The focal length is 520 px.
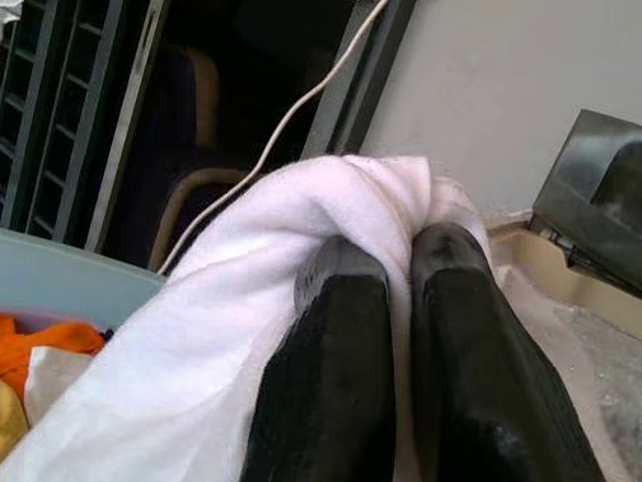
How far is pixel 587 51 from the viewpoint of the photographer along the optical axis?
68.6cm

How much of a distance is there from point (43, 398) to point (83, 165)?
3.581 feet

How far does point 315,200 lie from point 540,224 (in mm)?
564

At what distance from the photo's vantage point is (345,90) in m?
0.84

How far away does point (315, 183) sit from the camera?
0.09m

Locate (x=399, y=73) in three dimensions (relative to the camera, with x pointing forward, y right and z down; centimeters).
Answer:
(85.9, 13.4, -28.6)

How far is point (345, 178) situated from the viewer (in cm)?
8.8

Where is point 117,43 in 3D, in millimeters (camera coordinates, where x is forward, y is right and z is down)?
(1268, -497, -484)

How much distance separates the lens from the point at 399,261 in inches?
3.15

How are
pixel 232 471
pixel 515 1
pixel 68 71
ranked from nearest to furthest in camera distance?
pixel 232 471 < pixel 515 1 < pixel 68 71

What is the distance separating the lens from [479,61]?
0.78 metres

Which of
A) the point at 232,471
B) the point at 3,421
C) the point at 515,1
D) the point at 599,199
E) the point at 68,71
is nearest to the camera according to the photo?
the point at 232,471

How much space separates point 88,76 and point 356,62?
0.85m

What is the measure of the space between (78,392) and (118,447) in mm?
25

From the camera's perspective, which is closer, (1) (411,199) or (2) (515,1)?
(1) (411,199)

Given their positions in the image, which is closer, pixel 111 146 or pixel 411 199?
pixel 411 199

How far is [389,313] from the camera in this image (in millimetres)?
71

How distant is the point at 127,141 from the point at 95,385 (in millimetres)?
1473

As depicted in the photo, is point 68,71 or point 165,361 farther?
point 68,71

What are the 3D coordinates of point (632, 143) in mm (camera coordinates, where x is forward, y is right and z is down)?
(541, 341, -107)

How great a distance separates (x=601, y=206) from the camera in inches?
21.83

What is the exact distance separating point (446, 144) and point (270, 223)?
30.51 inches

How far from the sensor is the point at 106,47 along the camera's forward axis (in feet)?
4.14
